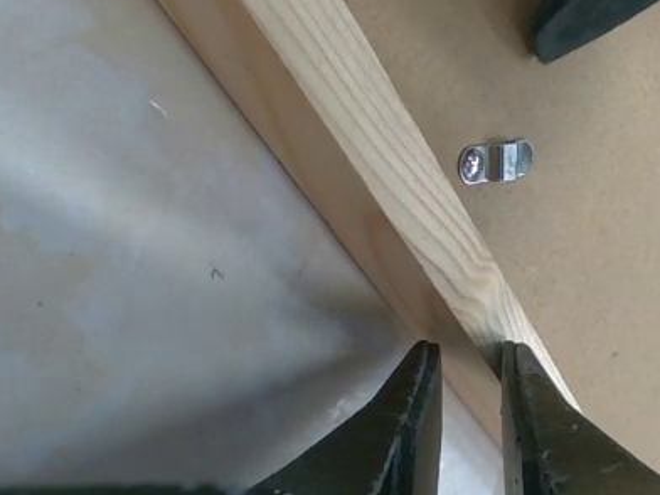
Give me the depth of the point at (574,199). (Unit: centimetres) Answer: 17.6
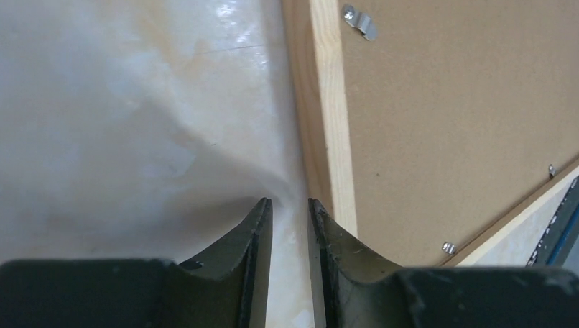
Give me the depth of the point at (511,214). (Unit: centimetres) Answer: 30.7
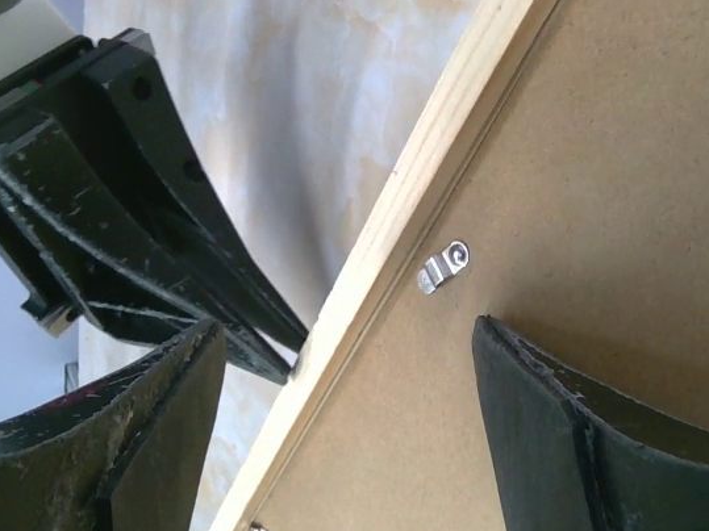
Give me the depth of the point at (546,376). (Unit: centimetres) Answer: 10.2
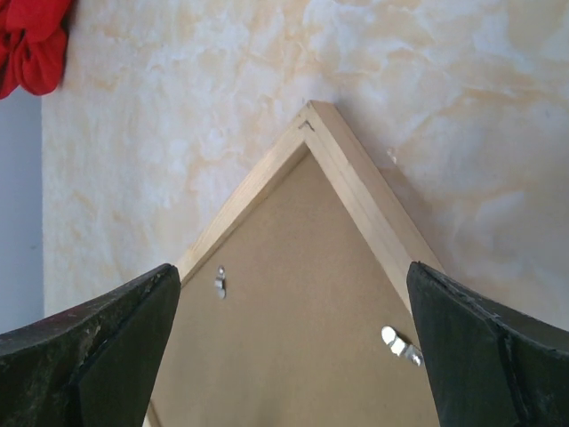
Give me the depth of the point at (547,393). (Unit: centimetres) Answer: 6.3
